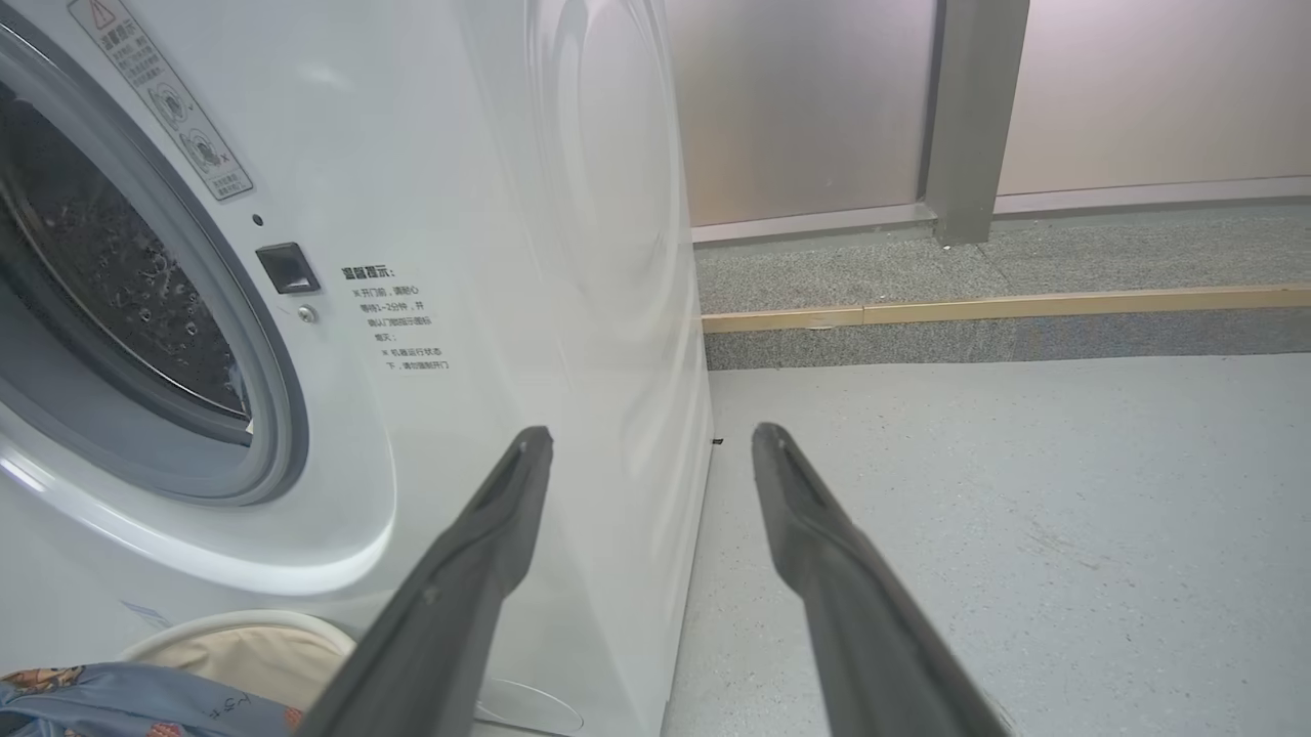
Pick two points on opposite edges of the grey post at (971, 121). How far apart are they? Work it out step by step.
Real span ≈ 14.3 cm
Edges: (925, 117), (1007, 125)
Span in the image = √((1007 − 925)² + (125 − 117)²) = 82 px
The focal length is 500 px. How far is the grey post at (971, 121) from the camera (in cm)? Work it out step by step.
Depth = focal length × real span ÷ span in the image = 500 × 14.3 ÷ 82 = 87.2 cm
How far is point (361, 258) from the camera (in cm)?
18.8
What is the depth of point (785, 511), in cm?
8.6
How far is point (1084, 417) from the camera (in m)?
0.702
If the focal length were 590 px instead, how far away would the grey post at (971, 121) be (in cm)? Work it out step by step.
Depth = focal length × real span ÷ span in the image = 590 × 14.3 ÷ 82 = 102.9 cm
